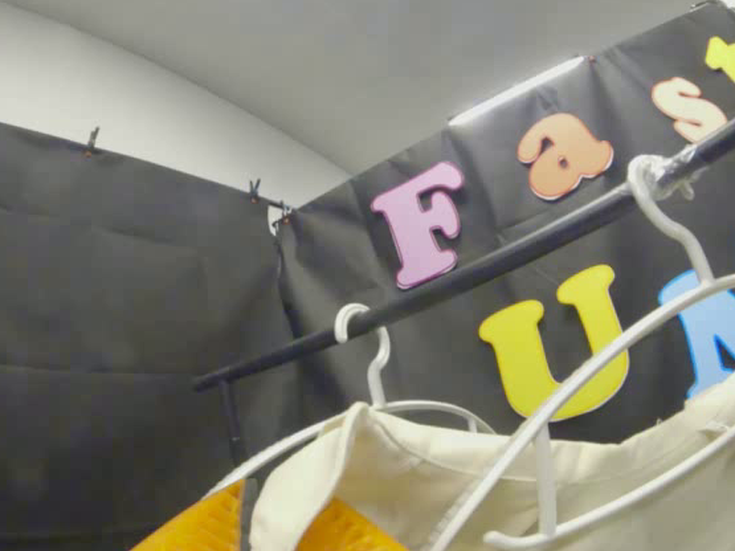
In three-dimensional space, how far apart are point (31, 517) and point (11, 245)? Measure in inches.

Roughly 23.6 inches in a straight line.

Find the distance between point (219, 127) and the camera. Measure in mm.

Depth: 1878 millimetres.

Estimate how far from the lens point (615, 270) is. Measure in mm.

It's 764 millimetres away.

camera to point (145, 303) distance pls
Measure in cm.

I'd estimate 82.9 centimetres.

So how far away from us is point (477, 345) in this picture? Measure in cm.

The camera is 89.6 centimetres from point (477, 345).

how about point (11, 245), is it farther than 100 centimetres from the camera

No

